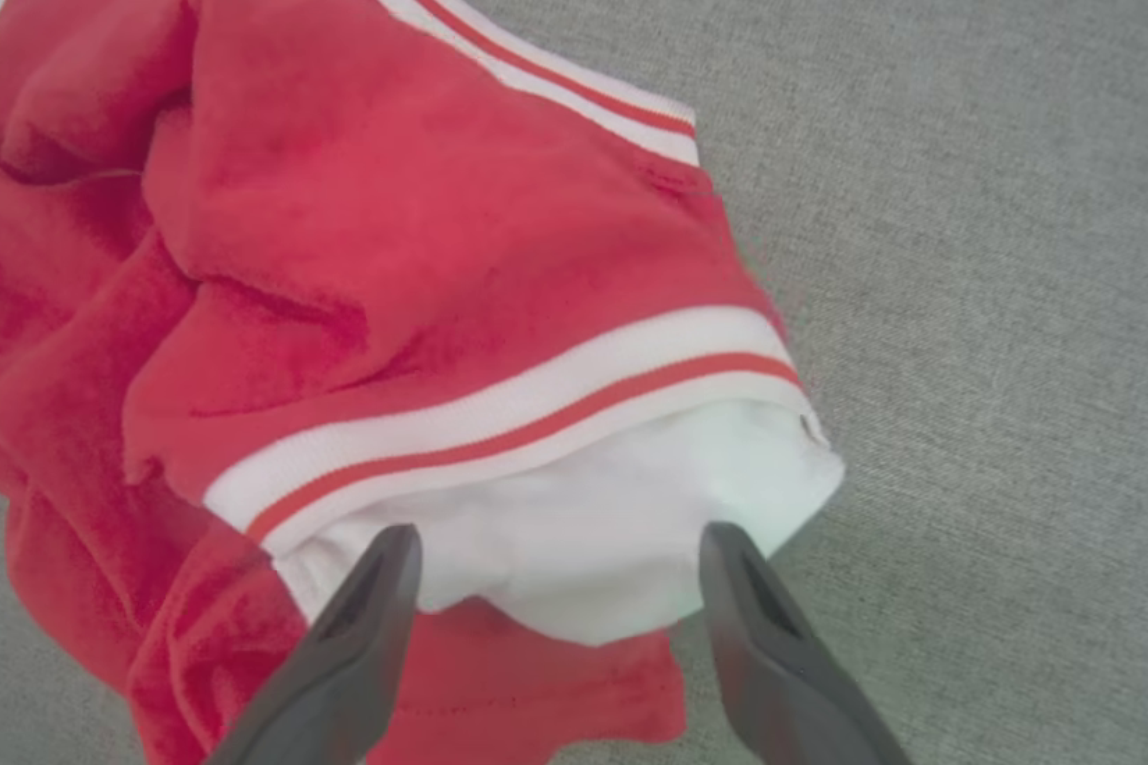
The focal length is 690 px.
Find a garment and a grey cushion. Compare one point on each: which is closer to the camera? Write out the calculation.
Garment: at (287, 253), depth ≈ 12.7 cm
Grey cushion: at (1066, 135), depth ≈ 17.9 cm
Depths: 12.7 < 17.9
Answer: garment
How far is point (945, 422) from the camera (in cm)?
16.9
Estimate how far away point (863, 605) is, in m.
0.166
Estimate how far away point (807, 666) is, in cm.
7.7
